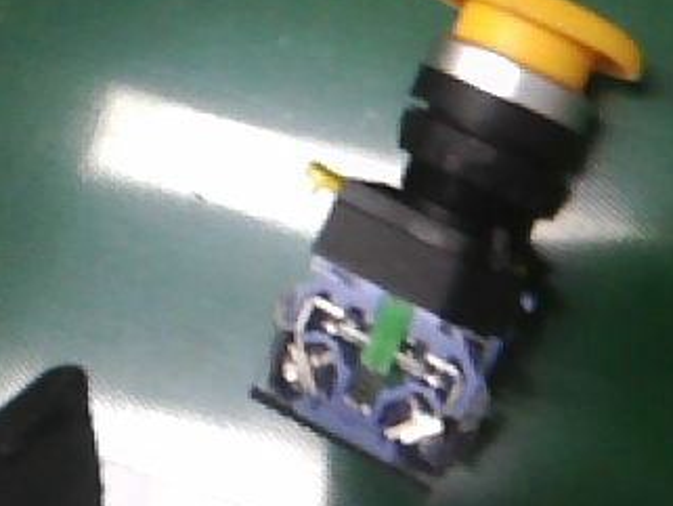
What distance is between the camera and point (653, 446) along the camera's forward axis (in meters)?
0.170

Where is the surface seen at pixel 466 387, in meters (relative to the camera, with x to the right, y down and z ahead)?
(0.020, 0.021, 0.162)

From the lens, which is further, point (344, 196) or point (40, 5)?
point (40, 5)

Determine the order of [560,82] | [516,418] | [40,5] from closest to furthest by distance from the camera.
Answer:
[560,82], [516,418], [40,5]

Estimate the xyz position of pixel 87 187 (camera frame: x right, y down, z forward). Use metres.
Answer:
(-0.046, -0.012, 0.196)

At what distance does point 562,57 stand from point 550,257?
0.038 metres

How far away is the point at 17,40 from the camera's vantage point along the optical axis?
0.200 m

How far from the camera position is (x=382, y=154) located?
0.596ft

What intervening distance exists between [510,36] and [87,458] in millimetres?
83

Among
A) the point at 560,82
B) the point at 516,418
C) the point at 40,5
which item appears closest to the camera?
the point at 560,82

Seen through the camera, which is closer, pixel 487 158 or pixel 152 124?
pixel 487 158

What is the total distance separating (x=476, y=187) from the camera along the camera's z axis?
15.7cm

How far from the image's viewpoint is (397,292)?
0.518 ft

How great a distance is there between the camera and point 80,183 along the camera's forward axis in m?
0.196

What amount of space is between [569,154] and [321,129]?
0.153ft

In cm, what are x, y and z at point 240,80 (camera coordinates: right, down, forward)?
(-1.8, -3.2, 18.9)

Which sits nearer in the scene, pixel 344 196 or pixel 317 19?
pixel 344 196

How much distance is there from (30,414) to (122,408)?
9.0 centimetres

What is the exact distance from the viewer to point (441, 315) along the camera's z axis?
15.7 cm

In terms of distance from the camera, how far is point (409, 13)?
0.592 feet

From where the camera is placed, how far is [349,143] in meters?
0.183

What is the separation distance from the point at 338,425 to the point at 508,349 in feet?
0.104

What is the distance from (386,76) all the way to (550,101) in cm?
3.8
